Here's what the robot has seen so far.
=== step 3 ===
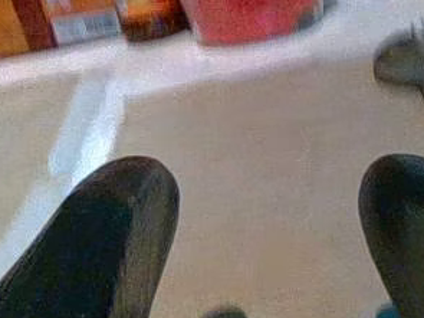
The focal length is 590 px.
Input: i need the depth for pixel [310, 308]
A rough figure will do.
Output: 157 mm
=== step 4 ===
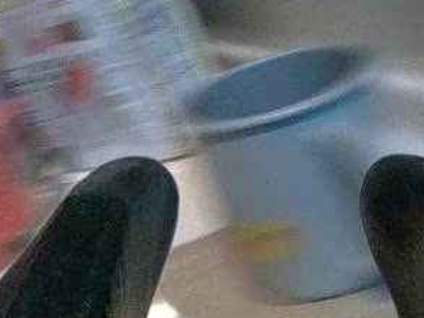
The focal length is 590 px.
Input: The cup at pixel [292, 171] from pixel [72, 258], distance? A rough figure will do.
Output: 137 mm
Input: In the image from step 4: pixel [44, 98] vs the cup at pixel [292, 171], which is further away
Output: pixel [44, 98]
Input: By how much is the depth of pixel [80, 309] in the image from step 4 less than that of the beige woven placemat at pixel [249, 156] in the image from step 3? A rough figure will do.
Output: 186 mm
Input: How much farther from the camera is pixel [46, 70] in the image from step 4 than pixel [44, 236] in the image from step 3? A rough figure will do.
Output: 332 mm
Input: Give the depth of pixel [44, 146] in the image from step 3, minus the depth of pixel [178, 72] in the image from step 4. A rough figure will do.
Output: -89 mm
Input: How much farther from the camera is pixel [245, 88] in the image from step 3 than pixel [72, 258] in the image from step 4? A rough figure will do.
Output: 262 mm
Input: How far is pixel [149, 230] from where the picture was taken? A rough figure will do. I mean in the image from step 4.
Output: 88 mm
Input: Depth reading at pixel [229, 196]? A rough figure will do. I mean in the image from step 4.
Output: 218 mm
